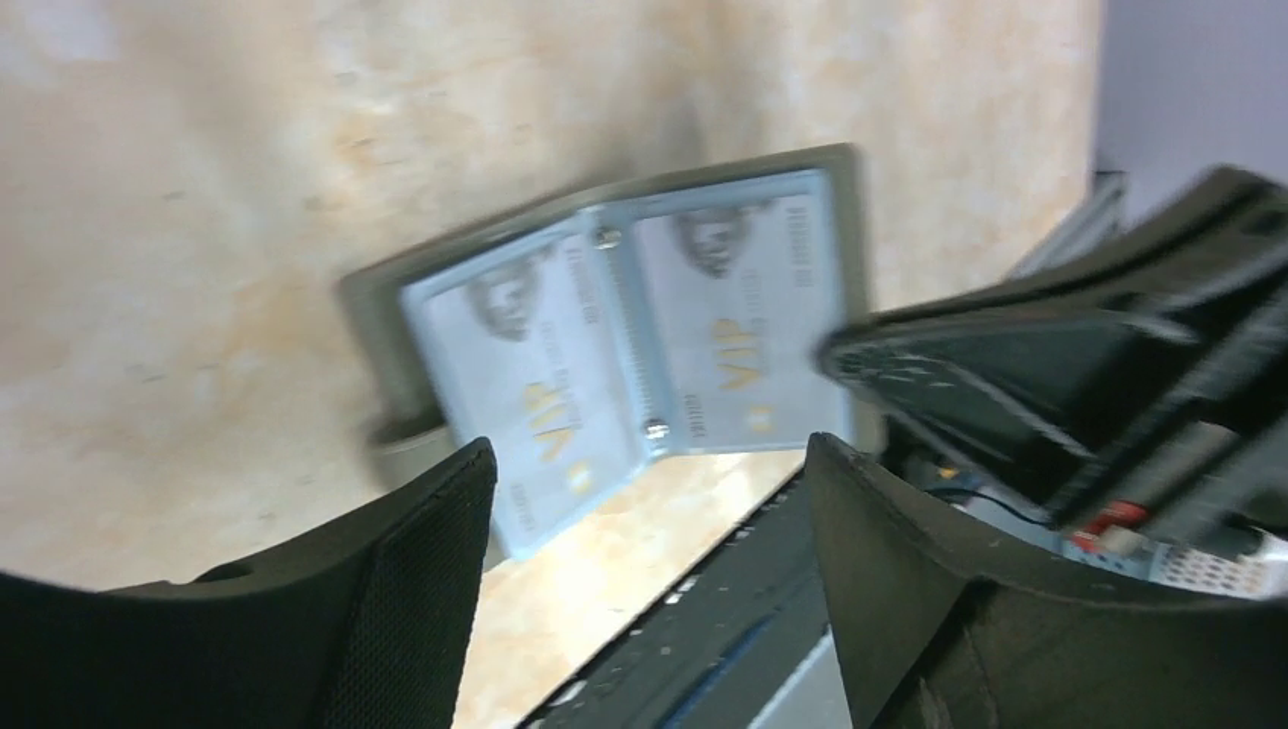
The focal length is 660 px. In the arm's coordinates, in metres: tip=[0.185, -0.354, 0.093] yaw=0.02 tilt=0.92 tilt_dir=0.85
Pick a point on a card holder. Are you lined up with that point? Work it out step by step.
Card holder: pixel (597, 333)
Where the gripper would land if lowered straight down: (515, 392)
Gap right in the picture ~ 0.031 m
Gap up in the picture ~ 0.013 m
Picture right, in the arm's axes = (cos(yaw), sin(yaw)) = (cos(0.02), sin(0.02)) = (1.000, 0.020)
Picture up, in the arm's axes = (-sin(yaw), cos(yaw)) = (-0.020, 1.000)
Move = gap right * picture right + gap up * picture up = 0.031 * (1.000, 0.020) + 0.013 * (-0.020, 1.000) = (0.031, 0.014) m
Target = tip + move = (0.185, -0.354) + (0.031, 0.014) = (0.216, -0.340) m
Distance to move = sqrt(0.031**2 + 0.014**2) = 0.034 m
Lined up (within 0.02 m)? 0.034 >= 0.02, so no
